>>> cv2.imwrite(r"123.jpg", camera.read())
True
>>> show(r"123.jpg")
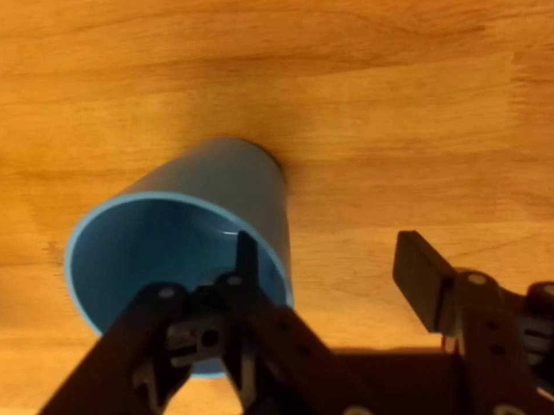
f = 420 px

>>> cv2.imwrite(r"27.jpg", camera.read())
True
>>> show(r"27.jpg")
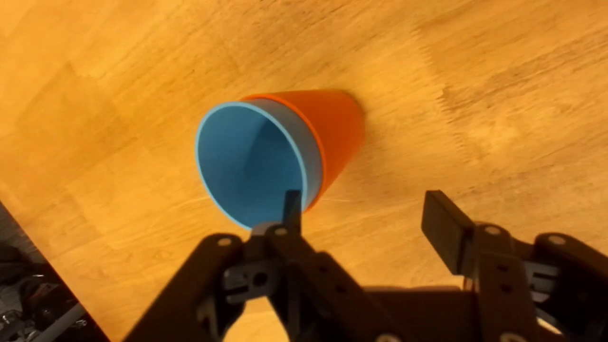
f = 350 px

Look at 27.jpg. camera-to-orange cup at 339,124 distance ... 21.3 cm
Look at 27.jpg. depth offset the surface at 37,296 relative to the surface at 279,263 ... 198.5 cm
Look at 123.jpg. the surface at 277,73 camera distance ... 18.5 cm
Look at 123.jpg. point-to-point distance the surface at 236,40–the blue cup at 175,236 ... 9.5 cm
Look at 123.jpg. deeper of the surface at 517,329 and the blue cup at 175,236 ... The blue cup at 175,236
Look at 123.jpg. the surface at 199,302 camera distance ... 11.9 cm
